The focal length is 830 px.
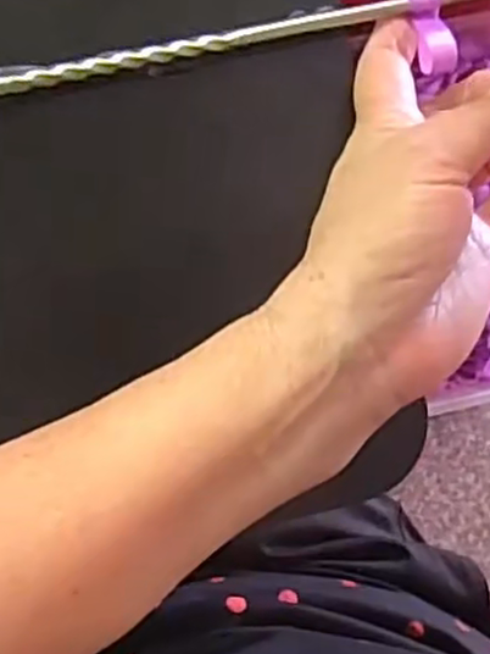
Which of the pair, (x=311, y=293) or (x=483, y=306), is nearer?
(x=311, y=293)

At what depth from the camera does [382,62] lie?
31.3 cm

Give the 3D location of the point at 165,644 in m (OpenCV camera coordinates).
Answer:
(-0.035, 0.140, 0.349)

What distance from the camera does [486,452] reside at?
110.7 cm

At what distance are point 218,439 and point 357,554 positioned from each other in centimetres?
21.5

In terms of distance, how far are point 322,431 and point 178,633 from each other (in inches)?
5.99

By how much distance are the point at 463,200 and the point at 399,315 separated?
4.2 cm

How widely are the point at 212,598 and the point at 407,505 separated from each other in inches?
29.44

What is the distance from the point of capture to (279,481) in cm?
26.1

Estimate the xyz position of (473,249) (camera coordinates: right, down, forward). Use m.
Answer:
(0.080, -0.025, 0.295)

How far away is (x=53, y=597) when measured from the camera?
23.3 cm

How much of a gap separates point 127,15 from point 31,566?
202 mm

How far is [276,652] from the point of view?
32.4 cm

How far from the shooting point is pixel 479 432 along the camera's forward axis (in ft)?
3.632

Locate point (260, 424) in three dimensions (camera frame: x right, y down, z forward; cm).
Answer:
(0.5, 3.0, 25.0)

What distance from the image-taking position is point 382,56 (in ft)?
1.028

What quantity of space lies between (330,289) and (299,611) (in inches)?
7.34

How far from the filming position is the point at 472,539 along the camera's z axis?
1087mm

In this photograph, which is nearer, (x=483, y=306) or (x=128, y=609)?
(x=128, y=609)

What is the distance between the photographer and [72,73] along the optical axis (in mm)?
303
